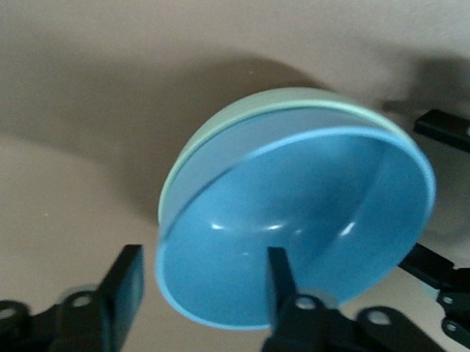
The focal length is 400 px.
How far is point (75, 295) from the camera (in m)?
0.118
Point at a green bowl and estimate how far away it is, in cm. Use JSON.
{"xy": [250, 105], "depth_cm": 18.1}
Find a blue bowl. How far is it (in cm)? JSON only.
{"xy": [303, 224], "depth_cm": 25.2}
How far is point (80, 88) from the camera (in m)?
0.218
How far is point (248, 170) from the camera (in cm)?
23.6
